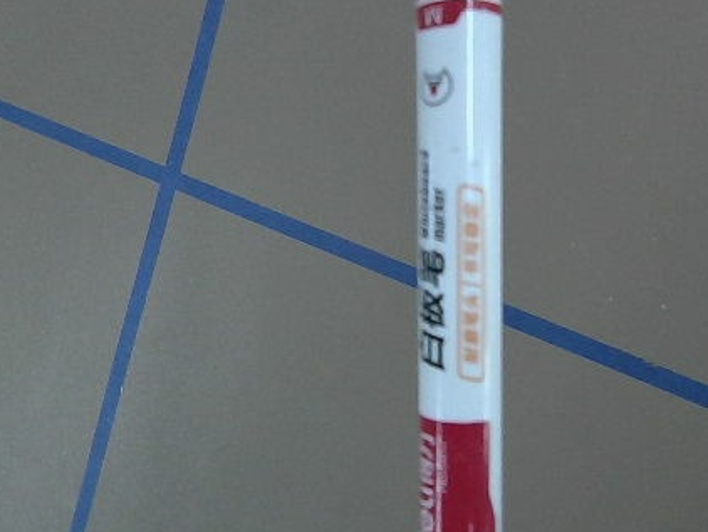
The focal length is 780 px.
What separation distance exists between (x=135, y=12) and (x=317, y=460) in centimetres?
26.4

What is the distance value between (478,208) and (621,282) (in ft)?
0.844

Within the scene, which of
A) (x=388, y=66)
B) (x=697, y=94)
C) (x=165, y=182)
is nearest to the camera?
(x=697, y=94)

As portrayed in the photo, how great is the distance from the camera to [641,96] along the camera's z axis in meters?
0.339

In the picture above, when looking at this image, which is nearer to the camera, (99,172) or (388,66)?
(388,66)

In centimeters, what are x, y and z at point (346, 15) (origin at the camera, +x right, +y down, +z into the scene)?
(-0.4, -12.5, 38.4)

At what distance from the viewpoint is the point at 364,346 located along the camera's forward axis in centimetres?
40.8

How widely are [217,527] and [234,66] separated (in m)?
0.259

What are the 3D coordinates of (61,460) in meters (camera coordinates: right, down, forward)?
(-0.177, 0.118, 0.494)

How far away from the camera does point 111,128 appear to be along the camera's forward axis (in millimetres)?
446

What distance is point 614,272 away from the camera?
1.166ft

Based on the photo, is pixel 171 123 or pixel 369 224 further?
pixel 171 123

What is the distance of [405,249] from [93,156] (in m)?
0.193

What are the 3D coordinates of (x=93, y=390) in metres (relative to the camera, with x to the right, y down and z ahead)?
(-0.154, 0.073, 0.477)

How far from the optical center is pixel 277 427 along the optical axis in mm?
434

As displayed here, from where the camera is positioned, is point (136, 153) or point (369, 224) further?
point (136, 153)

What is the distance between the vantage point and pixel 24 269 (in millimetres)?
483

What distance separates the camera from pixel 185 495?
0.463m

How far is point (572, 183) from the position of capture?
14.02 inches

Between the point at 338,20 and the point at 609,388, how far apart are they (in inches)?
8.78

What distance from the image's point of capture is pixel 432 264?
4.86 inches

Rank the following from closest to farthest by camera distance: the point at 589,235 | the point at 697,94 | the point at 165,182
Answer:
the point at 697,94, the point at 589,235, the point at 165,182

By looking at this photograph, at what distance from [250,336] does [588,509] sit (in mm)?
194
